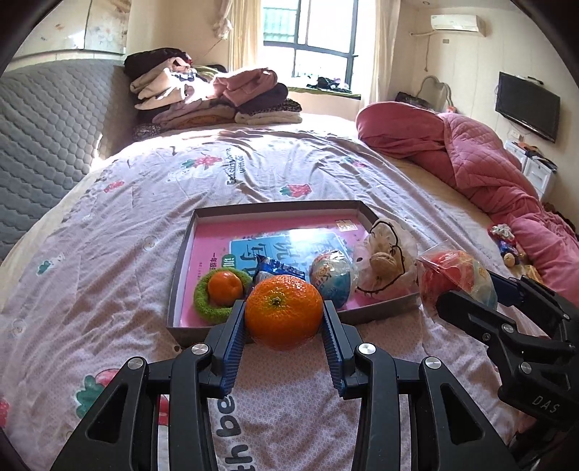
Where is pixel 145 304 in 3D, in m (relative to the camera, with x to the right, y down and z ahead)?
(-0.171, 0.069, 0.228)

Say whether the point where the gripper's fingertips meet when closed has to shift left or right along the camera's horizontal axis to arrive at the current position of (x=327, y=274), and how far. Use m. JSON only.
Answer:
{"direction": "right", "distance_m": 0.043}

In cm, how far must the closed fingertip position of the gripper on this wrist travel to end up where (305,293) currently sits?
3.0

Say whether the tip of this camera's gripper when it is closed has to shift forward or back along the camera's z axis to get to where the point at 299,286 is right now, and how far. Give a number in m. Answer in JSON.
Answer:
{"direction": "back", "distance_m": 0.022}

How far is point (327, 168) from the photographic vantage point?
1.888 ft

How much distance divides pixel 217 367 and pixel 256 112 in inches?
49.40

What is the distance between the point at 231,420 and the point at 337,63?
394.4 centimetres

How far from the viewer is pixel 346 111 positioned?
2520mm

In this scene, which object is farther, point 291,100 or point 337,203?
point 291,100

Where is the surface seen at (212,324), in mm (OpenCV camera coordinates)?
(-77, 79, 217)

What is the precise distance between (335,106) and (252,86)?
199.4cm

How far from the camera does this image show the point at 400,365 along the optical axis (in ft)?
0.228

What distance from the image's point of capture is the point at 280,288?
10.6 centimetres

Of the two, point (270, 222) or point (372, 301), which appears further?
point (270, 222)

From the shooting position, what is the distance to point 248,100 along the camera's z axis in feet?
3.226

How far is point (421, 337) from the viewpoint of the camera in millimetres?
212

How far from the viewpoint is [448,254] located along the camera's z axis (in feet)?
0.364

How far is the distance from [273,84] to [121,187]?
0.964 meters

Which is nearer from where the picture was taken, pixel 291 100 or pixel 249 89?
pixel 249 89

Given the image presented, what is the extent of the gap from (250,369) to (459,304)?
17.9cm

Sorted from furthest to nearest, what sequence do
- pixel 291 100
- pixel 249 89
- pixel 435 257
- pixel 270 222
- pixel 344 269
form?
pixel 291 100 → pixel 249 89 → pixel 270 222 → pixel 344 269 → pixel 435 257

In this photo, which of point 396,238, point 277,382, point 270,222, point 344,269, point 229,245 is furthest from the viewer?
point 270,222

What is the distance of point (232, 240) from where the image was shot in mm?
334

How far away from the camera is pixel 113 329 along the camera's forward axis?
19.5 cm

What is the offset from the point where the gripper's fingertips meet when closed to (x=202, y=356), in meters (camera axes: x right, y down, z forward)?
(-0.031, 0.005, -0.058)

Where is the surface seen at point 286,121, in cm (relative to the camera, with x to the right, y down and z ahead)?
(0.4, -70.1, 110.0)

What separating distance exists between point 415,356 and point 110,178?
0.793 meters
